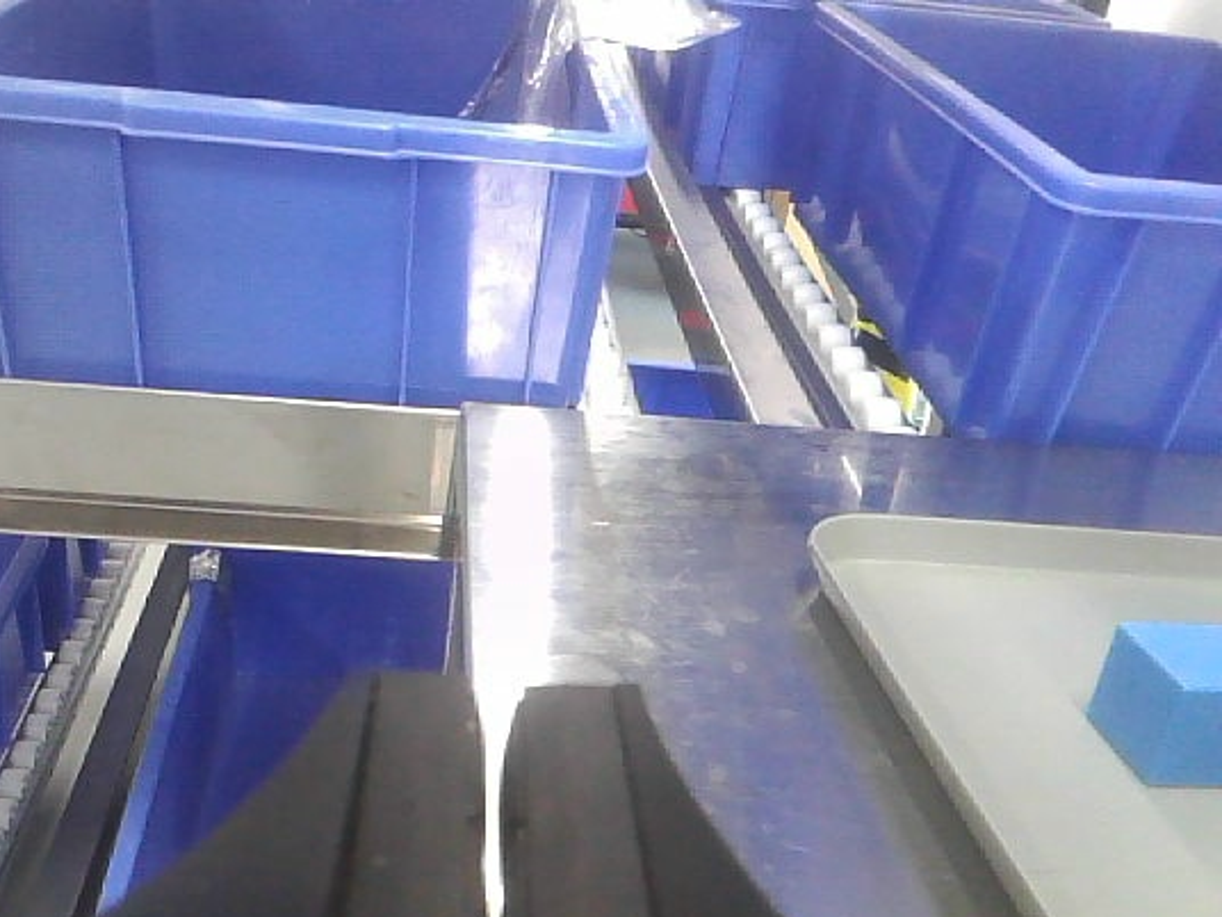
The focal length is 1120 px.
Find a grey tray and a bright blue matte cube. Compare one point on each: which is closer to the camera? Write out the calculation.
Grey tray: at (981, 621), depth ≈ 40.8 cm
Bright blue matte cube: at (1159, 690), depth ≈ 32.3 cm
Compare the depths: 32.3 < 40.8
Answer: bright blue matte cube
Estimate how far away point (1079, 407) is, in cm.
59.7
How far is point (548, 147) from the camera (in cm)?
50.5
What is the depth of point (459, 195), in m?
0.528
